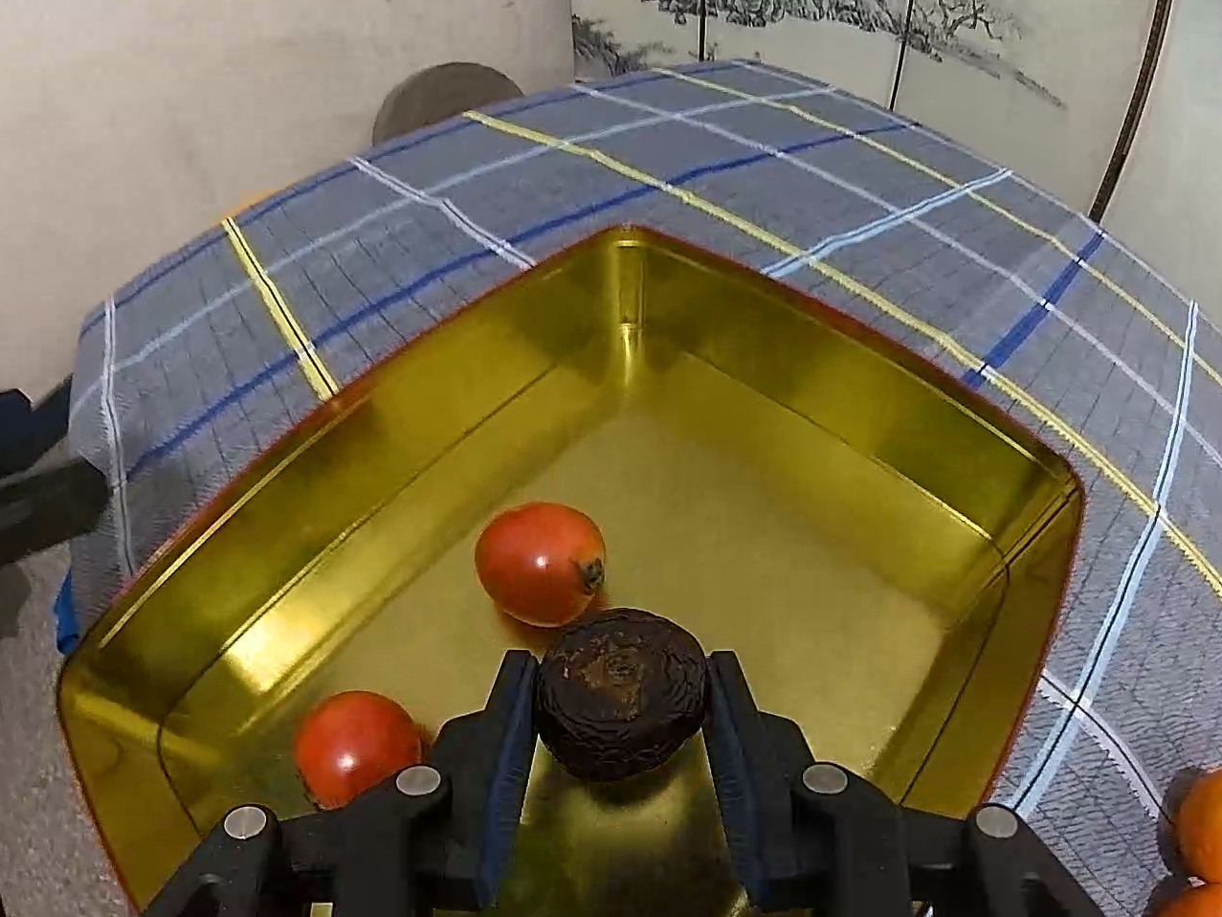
Looking at the frame, which way is the dark wrinkled fruit at pixel [619, 690] from the gold tin at pixel [813, 367], up or down?
Down.

Which is it for the dark wrinkled fruit at pixel [619, 690] to reach the gold tin at pixel [813, 367]: farther from the camera, or closer to it?
Farther.

In comparison with the gold tin at pixel [813, 367], is the dark wrinkled fruit at pixel [619, 690] positioned left or right in the photo?
Left.

Does the dark wrinkled fruit at pixel [619, 690] span less than 47mm in width?
Yep.

